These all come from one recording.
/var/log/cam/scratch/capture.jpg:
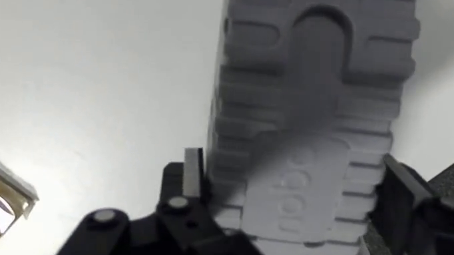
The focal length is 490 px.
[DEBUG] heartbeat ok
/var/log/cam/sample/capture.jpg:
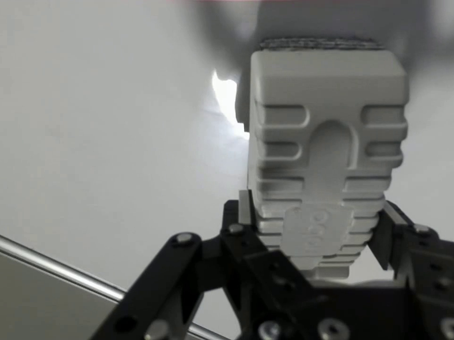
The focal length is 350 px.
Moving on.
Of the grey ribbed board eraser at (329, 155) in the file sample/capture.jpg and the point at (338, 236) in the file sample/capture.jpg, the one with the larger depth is the point at (338, 236) in the file sample/capture.jpg.
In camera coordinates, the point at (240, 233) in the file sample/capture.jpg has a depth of 0.13 m.
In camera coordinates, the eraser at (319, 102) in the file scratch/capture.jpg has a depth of 0.14 m.
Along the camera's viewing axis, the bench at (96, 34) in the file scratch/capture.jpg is 0.18 m out.
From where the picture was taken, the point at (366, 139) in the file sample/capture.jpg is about 0.13 m away.
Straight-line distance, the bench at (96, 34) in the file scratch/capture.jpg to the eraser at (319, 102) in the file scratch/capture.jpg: 0.09 m.
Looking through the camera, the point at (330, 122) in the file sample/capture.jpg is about 0.13 m away.
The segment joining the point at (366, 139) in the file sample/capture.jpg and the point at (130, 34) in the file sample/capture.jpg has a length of 0.12 m.
